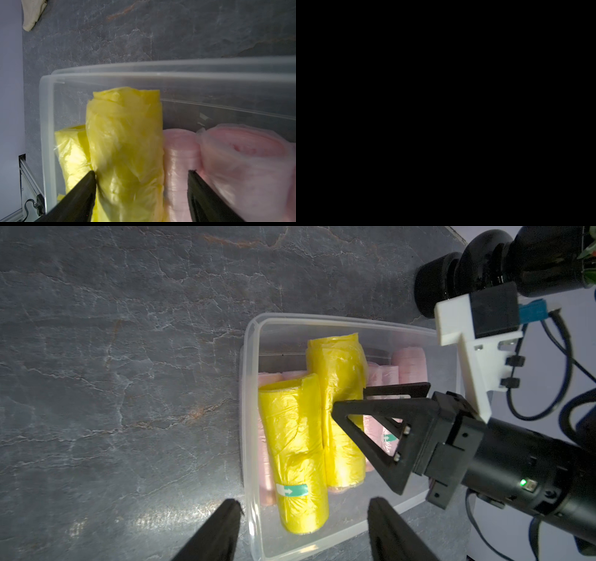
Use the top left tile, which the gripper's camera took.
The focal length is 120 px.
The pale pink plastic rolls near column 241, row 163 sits 7 centimetres from the gripper's fingertips.
